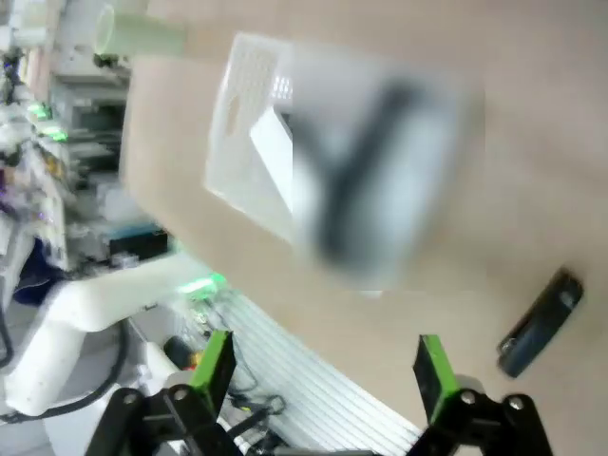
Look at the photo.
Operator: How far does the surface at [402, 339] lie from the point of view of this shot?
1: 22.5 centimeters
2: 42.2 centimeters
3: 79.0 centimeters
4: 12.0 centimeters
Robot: 2
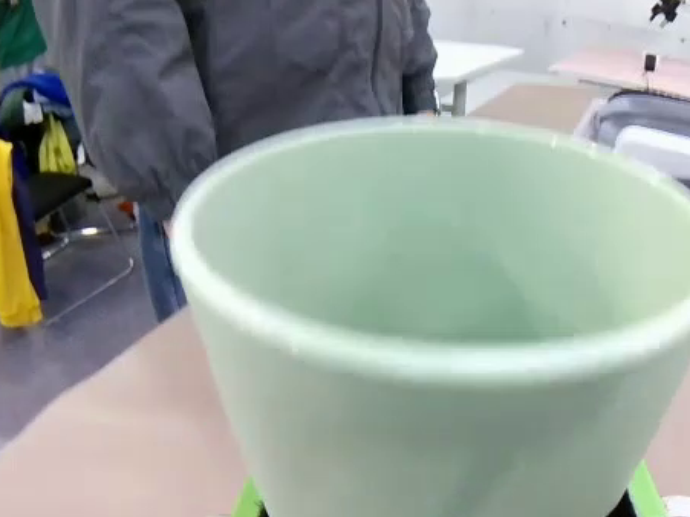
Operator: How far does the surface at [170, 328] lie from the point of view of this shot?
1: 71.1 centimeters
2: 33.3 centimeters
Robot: 2
